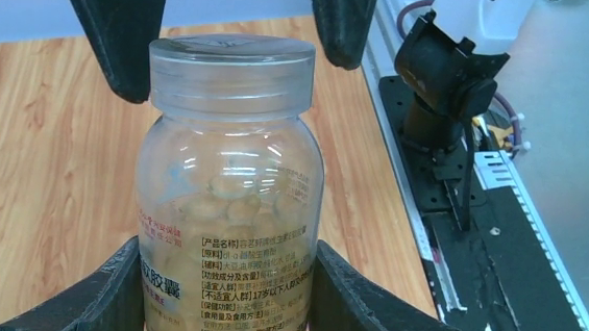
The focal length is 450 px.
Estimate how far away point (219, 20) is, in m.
0.734
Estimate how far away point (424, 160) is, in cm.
49.7
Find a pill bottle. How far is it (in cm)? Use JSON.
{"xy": [230, 167], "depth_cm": 9.8}
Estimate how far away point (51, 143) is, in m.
0.553
